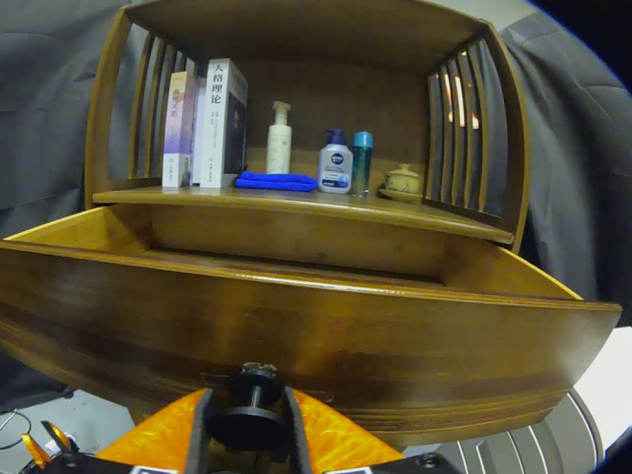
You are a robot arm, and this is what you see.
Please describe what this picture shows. An orange-fingered gripper is at the front of an open wooden drawer, below a shelf holding books, bottles, a blue cloth and a small lidded cup.
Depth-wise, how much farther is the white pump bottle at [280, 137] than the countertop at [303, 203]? approximately 22.6 cm
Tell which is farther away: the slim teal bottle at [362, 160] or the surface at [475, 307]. the slim teal bottle at [362, 160]
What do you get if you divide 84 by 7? 84 divided by 7 is 12.
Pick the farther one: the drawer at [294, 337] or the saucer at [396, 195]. the saucer
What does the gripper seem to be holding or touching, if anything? It seems to be holding the dark knob on the front of the drawer.
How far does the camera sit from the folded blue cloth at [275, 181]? approximately 48.6 cm
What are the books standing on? The wooden shelf
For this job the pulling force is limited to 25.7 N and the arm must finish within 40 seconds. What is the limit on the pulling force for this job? The pulling force is limited to 25.7 N.
